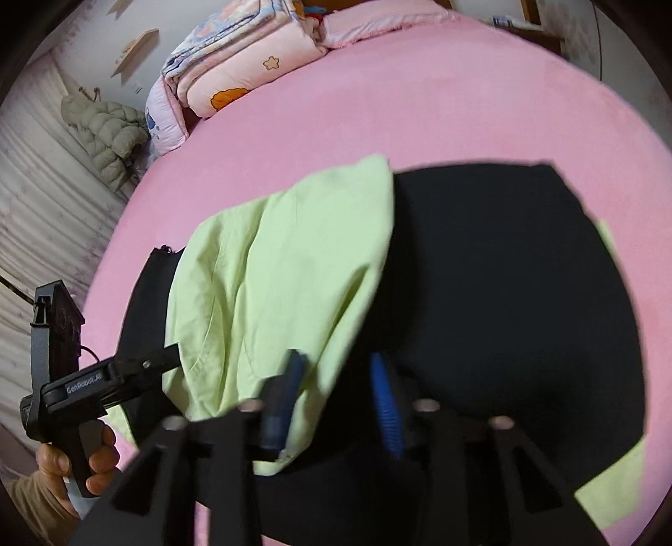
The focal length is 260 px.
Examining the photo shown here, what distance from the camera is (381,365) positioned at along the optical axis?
0.111m

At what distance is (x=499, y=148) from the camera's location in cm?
21.9

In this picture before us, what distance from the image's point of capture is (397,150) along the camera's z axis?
0.911ft

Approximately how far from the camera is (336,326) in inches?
5.33

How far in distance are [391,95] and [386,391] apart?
1.564 ft

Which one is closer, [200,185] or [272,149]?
[272,149]

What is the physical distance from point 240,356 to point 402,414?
0.385ft

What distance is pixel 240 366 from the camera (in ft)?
0.504

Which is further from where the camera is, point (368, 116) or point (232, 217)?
point (368, 116)

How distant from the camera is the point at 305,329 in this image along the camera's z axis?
13.7 centimetres

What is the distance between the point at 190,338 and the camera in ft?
0.513

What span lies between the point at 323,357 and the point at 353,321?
0.024 m

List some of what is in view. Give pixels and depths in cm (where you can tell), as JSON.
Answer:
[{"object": "black cloth", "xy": [504, 294]}, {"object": "padded jacket", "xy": [105, 135]}, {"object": "pink bedsheet", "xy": [420, 93], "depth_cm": 33.1}]

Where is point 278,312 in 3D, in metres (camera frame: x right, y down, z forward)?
(-0.035, 0.014, 0.151)

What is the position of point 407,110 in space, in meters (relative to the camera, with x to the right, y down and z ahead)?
(0.108, -0.276, 0.316)

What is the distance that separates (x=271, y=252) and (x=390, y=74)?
0.534 m

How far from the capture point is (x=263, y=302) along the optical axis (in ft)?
0.528

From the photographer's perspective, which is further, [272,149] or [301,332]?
[272,149]
